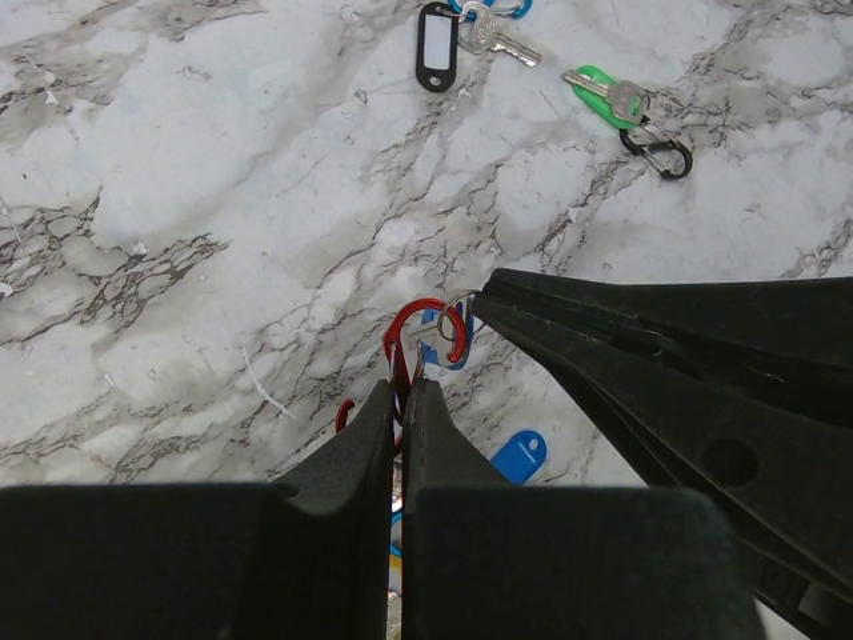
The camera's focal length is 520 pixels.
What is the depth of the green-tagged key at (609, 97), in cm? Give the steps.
True span ~ 5.3 cm
Edges: (564, 74), (642, 114)
Span in pixels = sqrt((642 - 564)**2 + (114 - 74)**2) = 88 px
Depth = focal length * true span / span in pixels = 520 * 5.3 / 88 = 31.3 cm
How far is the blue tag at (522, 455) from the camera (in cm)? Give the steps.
True span ~ 2.2 cm
Edges: (508, 441), (537, 469)
Span in pixels = sqrt((537 - 508)**2 + (469 - 441)**2) = 40 px
Depth = focal length * true span / span in pixels = 520 * 2.2 / 40 = 28.6 cm
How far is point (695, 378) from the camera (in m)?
0.102
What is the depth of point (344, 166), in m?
0.264
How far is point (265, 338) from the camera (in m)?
0.246
